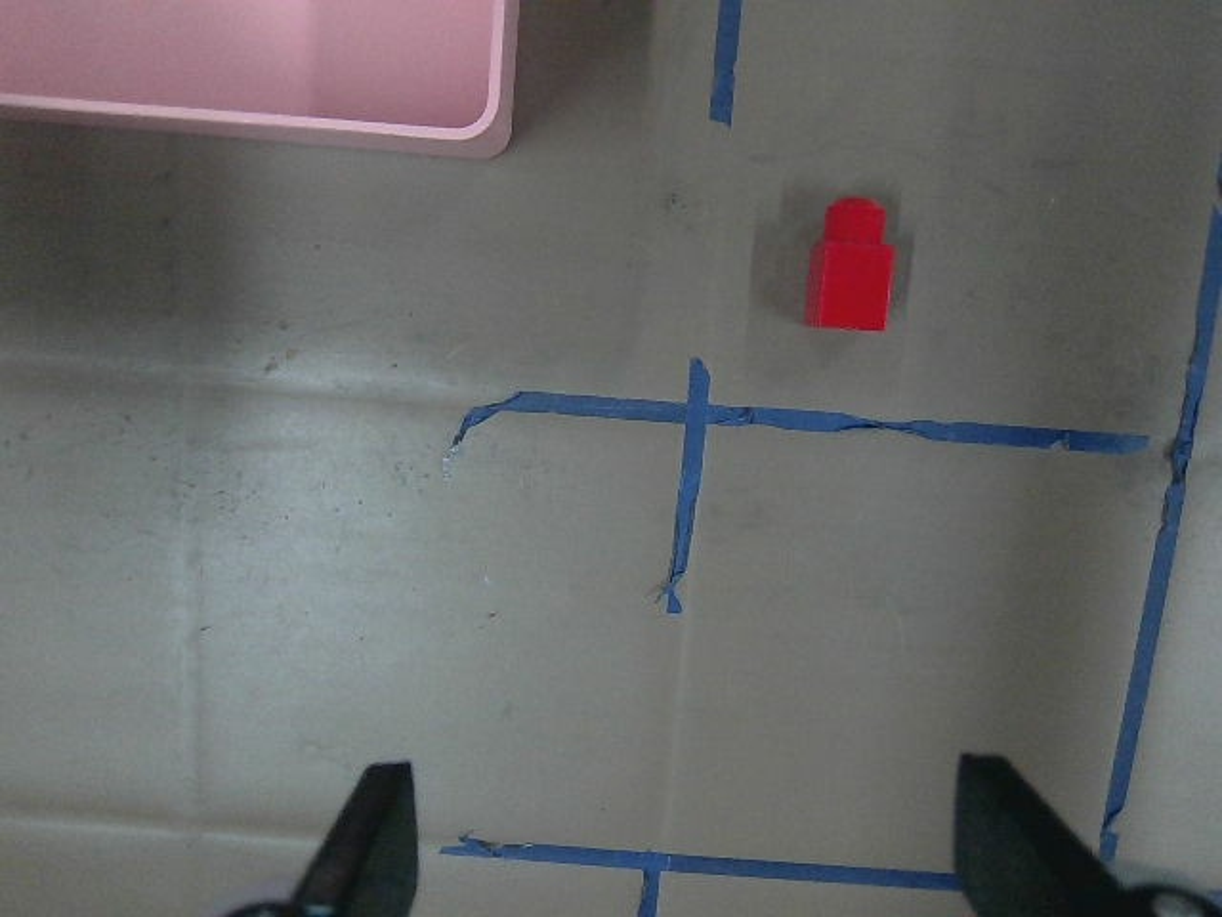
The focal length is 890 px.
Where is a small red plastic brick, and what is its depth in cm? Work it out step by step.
Position in the image: (850, 262)
Edge pixels: (847, 327), (856, 200)
Apparent size = √((856 - 847)² + (327 - 200)²) = 127 px
True size ≈ 5.7 cm
Depth = focal length · true size / apparent size = 890 · 5.7 / 127 = 39.9 cm
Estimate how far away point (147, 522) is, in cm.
44.4
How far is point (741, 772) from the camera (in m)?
0.464
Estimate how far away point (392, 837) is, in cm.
13.1
